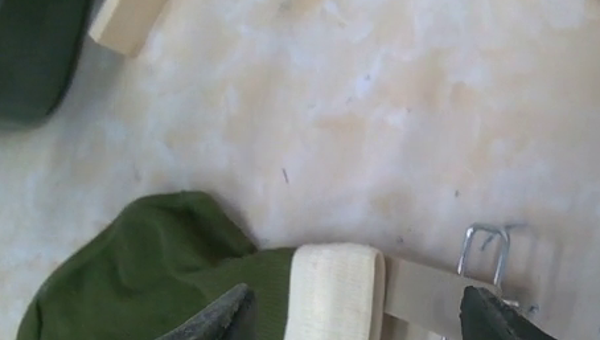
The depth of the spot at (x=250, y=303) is 137 millimetres.
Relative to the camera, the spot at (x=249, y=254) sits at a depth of 242 millimetres.
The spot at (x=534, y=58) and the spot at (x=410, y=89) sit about 50 millimetres from each other.
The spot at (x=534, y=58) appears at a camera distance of 197 millimetres.
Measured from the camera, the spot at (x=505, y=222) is 191 millimetres away.
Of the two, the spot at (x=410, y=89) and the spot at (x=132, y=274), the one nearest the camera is the spot at (x=410, y=89).
